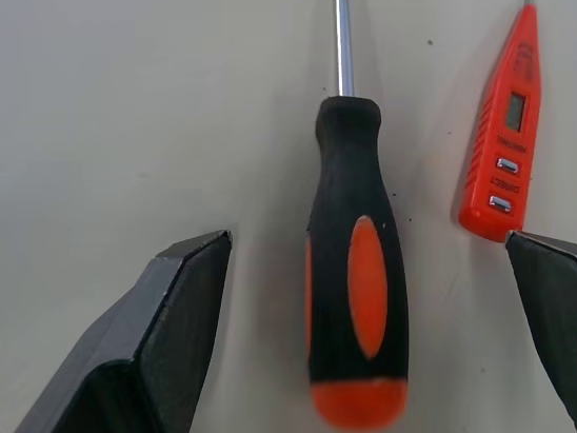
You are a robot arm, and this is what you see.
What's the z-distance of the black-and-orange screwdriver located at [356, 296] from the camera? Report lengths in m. 0.086 m
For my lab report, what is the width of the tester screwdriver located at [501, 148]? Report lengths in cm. 1.7 cm
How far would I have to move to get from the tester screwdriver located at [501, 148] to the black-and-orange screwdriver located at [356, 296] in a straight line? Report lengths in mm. 64 mm
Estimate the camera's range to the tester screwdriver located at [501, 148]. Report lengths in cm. 11.7 cm
